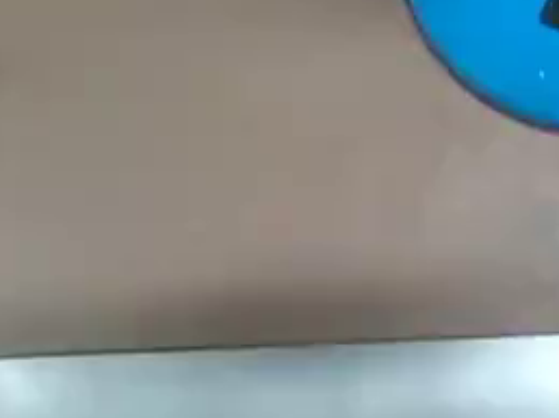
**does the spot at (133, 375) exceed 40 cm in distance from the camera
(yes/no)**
no

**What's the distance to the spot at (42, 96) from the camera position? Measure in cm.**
It's roughly 31.2 cm from the lens.

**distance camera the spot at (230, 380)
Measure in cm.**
Around 28.4 cm.

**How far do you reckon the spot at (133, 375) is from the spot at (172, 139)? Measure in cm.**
That's roughly 8.1 cm.

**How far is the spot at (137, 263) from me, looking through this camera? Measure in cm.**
Depth: 30.0 cm.

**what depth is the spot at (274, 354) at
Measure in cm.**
28.1 cm, roughly.

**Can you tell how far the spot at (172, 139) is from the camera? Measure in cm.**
It's 30.1 cm away.

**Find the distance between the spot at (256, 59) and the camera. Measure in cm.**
The depth is 29.7 cm.

